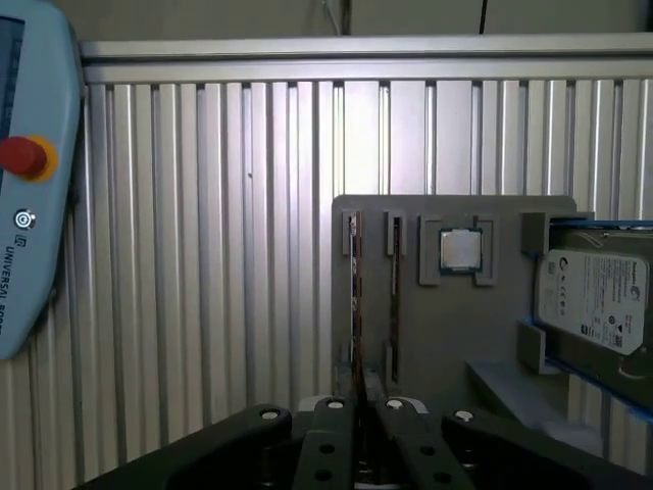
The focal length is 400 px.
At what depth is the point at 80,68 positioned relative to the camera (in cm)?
32.8

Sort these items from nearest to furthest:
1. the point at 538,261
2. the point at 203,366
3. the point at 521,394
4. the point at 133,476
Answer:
the point at 133,476
the point at 521,394
the point at 538,261
the point at 203,366

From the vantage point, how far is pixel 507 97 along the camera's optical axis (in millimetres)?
337

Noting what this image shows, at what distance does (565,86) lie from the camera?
0.336 meters

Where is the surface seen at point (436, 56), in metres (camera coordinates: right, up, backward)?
(0.092, 0.163, -0.338)

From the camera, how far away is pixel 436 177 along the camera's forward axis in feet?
1.125

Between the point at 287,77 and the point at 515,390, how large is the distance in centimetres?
30.4

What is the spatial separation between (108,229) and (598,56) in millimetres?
445

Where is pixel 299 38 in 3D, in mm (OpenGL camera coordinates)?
(-23, 178, -337)

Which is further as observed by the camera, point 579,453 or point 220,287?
point 220,287

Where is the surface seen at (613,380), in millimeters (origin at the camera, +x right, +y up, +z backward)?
(176, -80, -245)

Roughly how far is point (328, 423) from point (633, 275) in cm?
22.0

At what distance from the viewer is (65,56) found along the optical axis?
314mm

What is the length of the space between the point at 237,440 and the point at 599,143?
378mm

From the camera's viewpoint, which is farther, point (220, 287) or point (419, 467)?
point (220, 287)

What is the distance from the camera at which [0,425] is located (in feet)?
1.194

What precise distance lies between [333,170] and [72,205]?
0.754 feet

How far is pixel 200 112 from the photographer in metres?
0.350

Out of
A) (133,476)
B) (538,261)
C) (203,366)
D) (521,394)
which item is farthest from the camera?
(203,366)

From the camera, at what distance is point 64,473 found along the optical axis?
0.366m

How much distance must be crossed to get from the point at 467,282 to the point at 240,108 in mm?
243

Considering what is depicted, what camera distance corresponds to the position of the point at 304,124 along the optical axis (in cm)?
34.3

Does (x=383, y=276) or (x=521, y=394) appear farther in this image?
(x=383, y=276)
